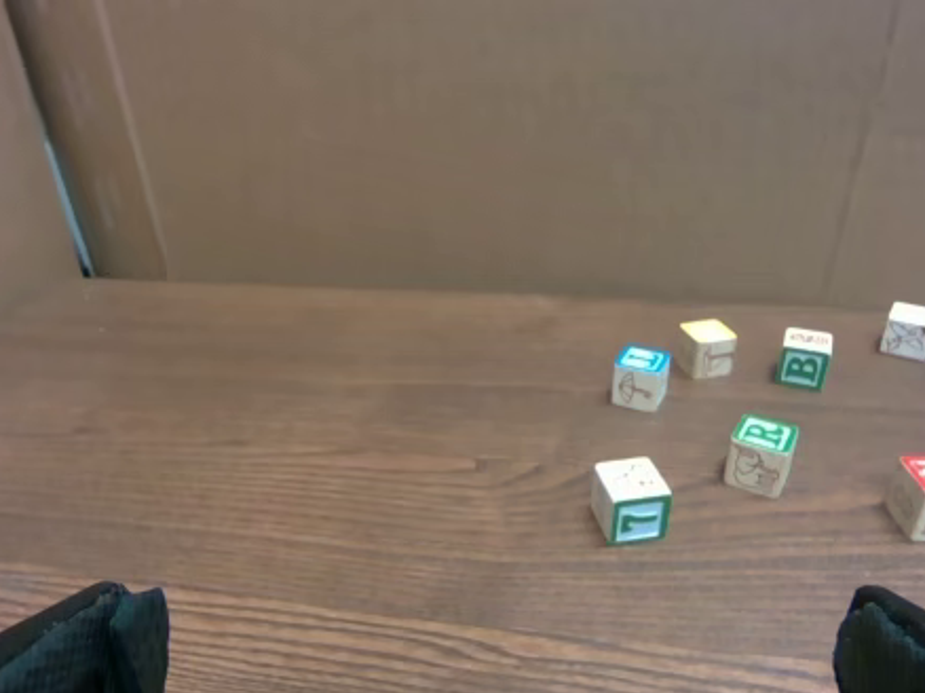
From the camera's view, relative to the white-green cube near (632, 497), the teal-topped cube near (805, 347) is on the right.
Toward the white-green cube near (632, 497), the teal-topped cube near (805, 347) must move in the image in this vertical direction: down.
